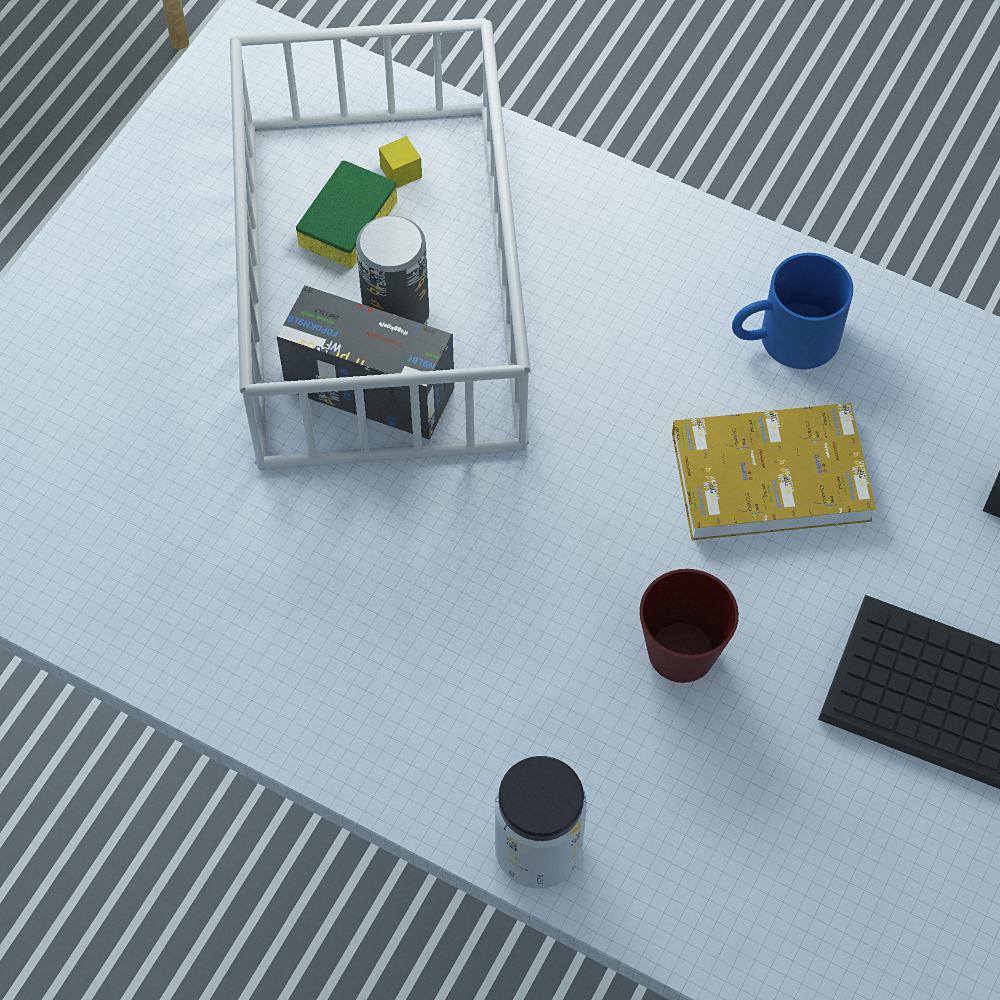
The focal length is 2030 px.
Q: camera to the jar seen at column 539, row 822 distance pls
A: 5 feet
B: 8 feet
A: A
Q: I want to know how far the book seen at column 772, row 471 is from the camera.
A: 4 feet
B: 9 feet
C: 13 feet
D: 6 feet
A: D
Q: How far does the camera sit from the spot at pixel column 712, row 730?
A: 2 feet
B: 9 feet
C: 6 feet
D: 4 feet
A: C
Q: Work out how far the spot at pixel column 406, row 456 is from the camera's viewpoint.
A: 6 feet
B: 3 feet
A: A
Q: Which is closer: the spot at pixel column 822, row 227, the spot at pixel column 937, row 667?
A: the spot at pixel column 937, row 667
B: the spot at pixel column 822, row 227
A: A
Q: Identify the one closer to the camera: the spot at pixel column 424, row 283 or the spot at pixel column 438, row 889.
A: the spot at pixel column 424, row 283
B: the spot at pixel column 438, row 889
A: A
